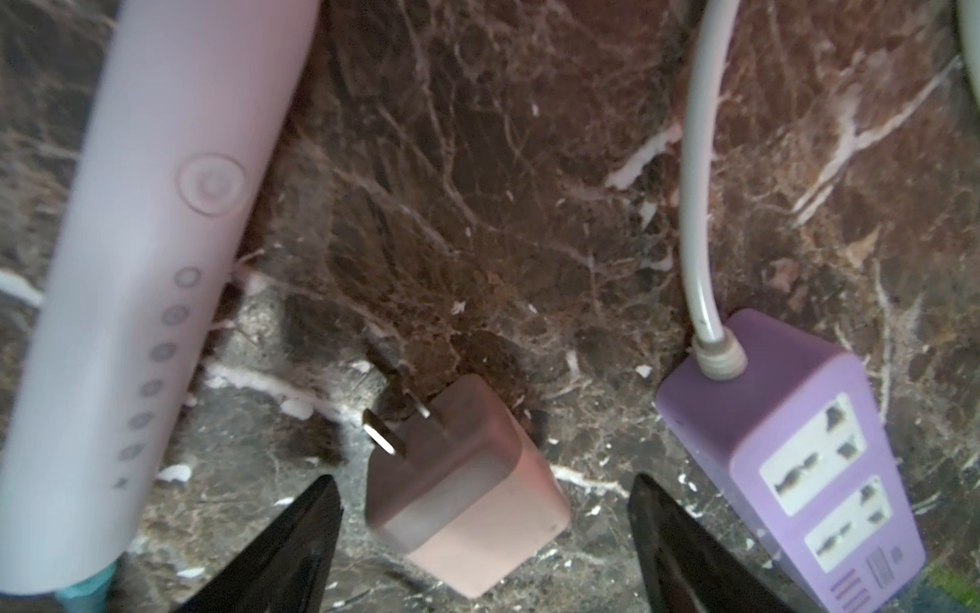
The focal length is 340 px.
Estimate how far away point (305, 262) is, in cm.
8.5
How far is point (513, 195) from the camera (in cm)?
9.2
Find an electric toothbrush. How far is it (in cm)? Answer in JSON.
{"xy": [133, 266], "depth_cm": 5.9}
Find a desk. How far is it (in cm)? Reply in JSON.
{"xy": [504, 185], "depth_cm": 9.1}
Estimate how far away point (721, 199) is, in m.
0.108
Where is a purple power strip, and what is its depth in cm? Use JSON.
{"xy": [795, 451], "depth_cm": 10.5}
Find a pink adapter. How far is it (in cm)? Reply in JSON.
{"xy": [466, 488], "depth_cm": 8.3}
